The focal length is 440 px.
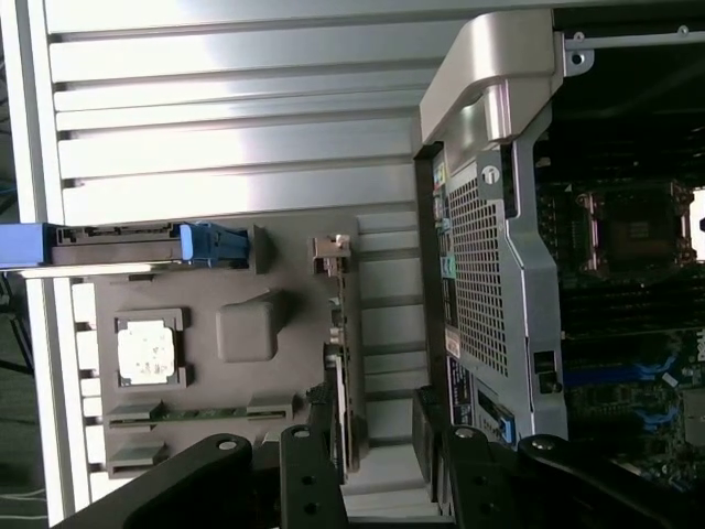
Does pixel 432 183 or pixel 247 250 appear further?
pixel 432 183

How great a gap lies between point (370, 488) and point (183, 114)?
1.164ft

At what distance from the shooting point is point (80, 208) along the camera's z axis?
358mm

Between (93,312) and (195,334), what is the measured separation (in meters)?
0.089

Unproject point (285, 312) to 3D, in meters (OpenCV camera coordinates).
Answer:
(-0.054, 0.035, 0.359)

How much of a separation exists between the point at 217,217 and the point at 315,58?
0.156 meters

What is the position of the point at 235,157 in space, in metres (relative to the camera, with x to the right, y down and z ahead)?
(-0.097, -0.094, 0.361)

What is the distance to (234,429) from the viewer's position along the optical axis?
1.174 feet

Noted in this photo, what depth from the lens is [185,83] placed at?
1.178ft

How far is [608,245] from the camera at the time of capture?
35.0 centimetres

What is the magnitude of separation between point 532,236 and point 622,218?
7.61 inches

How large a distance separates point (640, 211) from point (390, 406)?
262 mm

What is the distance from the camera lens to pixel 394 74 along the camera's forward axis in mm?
363

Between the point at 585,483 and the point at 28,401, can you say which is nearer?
the point at 585,483

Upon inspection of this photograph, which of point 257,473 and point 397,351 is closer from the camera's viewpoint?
point 257,473

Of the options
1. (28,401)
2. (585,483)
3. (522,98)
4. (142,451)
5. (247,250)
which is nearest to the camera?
(585,483)

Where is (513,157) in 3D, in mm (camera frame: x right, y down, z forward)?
(81, -56, 215)

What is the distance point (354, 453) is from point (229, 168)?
0.245 m

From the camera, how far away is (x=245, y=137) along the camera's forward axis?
1.185 feet

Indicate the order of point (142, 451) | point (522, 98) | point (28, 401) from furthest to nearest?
point (28, 401), point (142, 451), point (522, 98)

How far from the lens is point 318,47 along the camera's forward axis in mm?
360

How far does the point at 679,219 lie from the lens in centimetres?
35.1

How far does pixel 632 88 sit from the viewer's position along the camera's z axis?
0.287m
